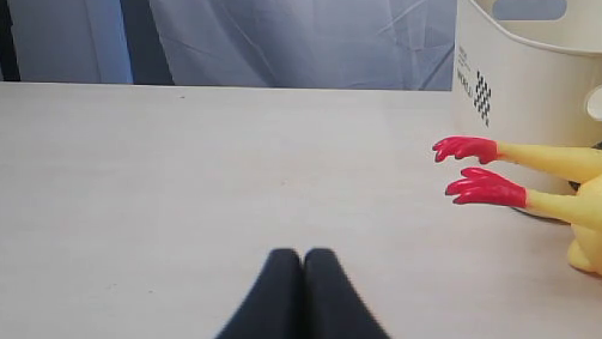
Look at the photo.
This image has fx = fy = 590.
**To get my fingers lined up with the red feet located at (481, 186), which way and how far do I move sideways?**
Right: 108mm.

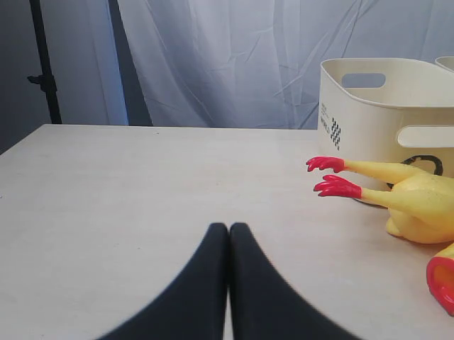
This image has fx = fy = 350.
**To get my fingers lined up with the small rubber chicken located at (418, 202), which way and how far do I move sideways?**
Right: 191mm.

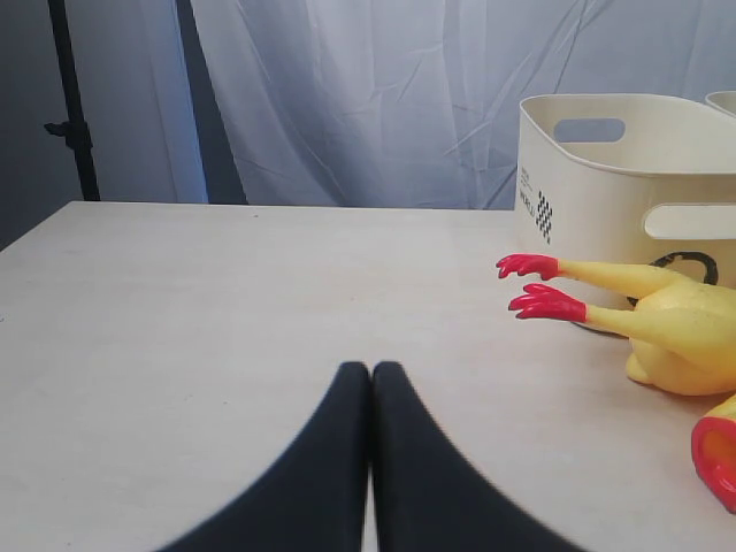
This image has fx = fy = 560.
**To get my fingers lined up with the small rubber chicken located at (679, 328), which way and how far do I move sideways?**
Right: 191mm.

